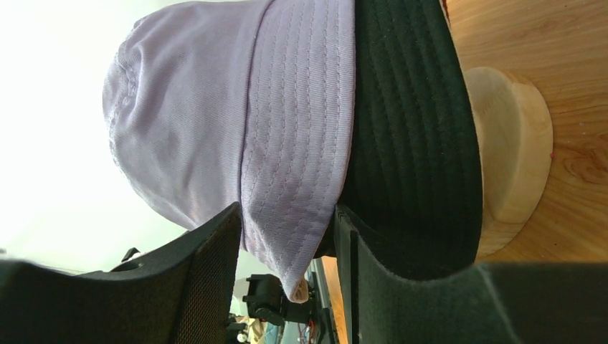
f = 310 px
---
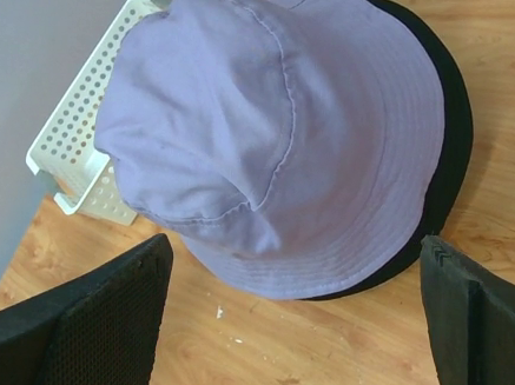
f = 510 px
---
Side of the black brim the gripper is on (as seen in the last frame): left
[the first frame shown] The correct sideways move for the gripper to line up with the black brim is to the right.
